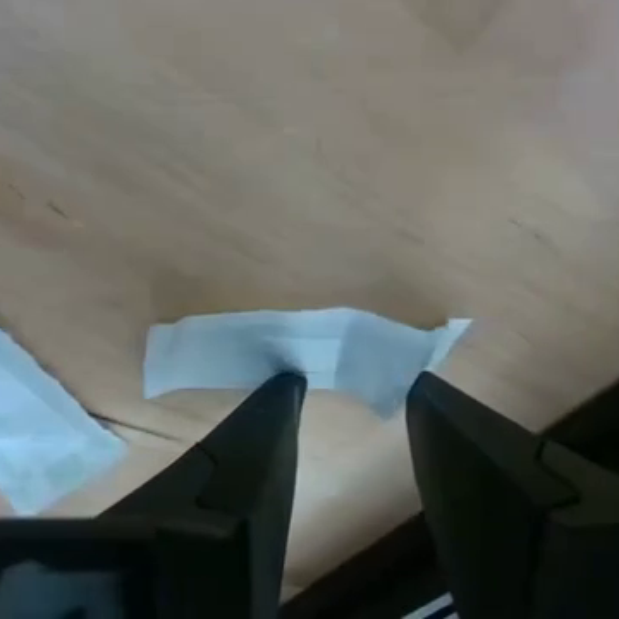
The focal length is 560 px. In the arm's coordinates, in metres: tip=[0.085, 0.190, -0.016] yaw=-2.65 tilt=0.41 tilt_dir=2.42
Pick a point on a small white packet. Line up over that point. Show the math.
Small white packet: pixel (358, 353)
Going straight down, the gripper lands at: (363, 405)
Gap right in the picture ~ -0.002 m
Gap up in the picture ~ 0.017 m
Picture right, in the arm's axes = (cos(yaw), sin(yaw)) = (cos(-2.65), sin(-2.65)) = (-0.882, -0.472)
Picture up, in the arm's axes = (-sin(yaw), cos(yaw)) = (0.472, -0.882)
Move = gap right * picture right + gap up * picture up = -0.002 * (-0.882, -0.472) + 0.017 * (0.472, -0.882) = (0.010, -0.014) m
Goal = tip + move = (0.085, 0.190) + (0.010, -0.014) = (0.095, 0.176) m
Distance to move = sqrt(0.010**2 + (-0.014)**2) = 0.017 m
Lined up already (within 0.02 m)? 0.017 < 0.02, so yes
